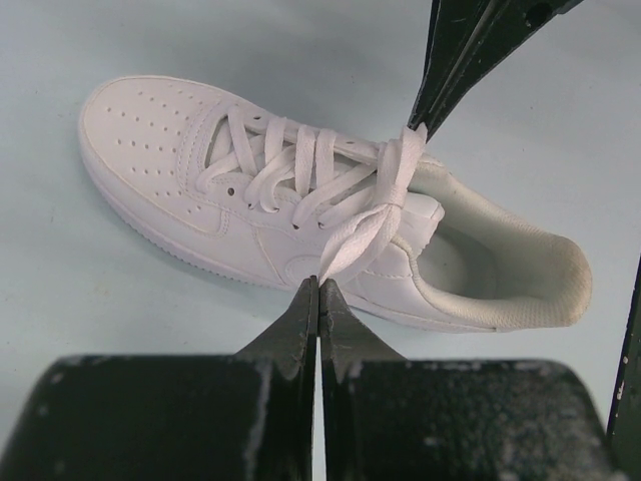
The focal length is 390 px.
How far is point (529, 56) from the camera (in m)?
0.328
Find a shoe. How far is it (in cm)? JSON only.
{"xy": [258, 197], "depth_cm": 18.7}
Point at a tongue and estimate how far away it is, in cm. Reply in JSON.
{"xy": [424, 212], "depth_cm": 17.9}
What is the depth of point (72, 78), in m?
0.250
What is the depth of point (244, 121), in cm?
19.3
